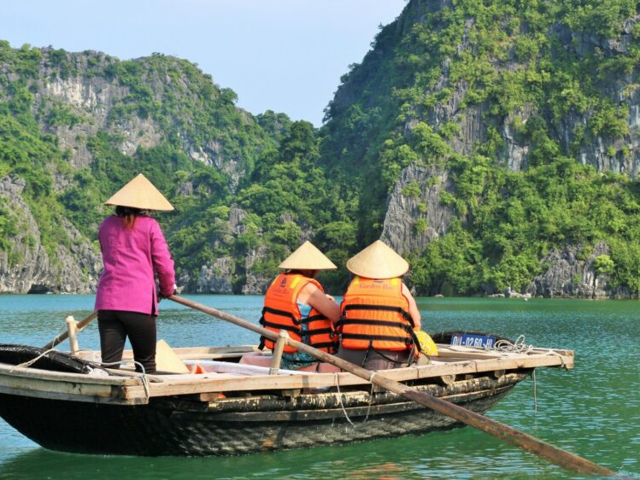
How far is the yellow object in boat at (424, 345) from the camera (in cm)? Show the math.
Endpoints: (420, 330), (430, 357)
True size ≈ 34.9 cm
Size in the image = √((430 − 420)² + (357 − 330)²) = 29 px
Focal length ≈ 1000 px
Distance = focal length × true size / size in the image = 1000 × 34.9 / 29 = 1203.4 cm
